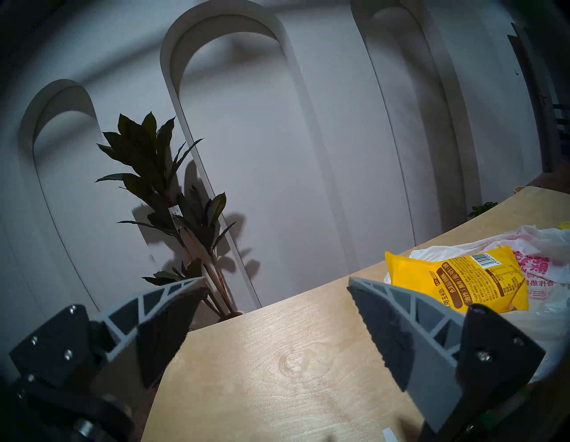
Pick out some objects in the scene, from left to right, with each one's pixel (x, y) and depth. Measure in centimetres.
- green potted plant: [193, 222], 123.2 cm
- yellow snack bag: [411, 269], 39.5 cm
- green potted plant: [477, 210], 149.5 cm

